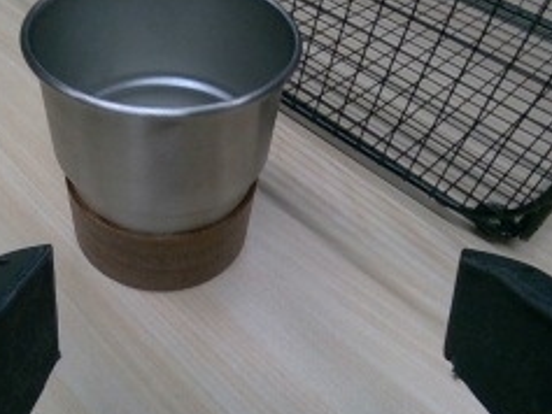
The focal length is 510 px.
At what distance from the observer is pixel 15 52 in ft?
0.859

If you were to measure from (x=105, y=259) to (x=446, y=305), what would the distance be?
12.8 centimetres

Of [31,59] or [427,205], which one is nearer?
[31,59]

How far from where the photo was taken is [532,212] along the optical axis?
0.685 ft

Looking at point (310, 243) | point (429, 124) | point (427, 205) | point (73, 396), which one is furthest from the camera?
point (429, 124)

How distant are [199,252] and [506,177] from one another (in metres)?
0.160

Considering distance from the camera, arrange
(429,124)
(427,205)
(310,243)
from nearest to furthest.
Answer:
(310,243) < (427,205) < (429,124)

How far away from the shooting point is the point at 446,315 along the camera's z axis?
19.8 cm

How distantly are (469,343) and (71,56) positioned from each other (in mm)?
144

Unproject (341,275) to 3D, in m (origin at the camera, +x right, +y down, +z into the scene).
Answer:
(0.025, 0.027, 0.201)

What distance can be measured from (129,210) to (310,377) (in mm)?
82

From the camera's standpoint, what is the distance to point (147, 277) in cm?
17.3

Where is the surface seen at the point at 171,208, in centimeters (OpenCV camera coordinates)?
(-3.1, 0.0, 14.7)

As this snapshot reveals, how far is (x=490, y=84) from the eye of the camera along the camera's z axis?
30.5 centimetres

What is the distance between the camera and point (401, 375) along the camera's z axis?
0.177m

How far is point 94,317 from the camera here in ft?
0.550

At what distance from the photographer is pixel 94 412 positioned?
0.146 meters

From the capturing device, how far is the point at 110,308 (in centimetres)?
17.1

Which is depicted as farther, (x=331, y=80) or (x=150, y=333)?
(x=331, y=80)

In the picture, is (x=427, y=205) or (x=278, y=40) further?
(x=427, y=205)

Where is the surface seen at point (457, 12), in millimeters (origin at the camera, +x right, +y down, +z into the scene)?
(118, -128, 363)

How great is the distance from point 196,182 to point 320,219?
3.53 inches

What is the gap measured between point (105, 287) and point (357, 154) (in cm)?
13.5
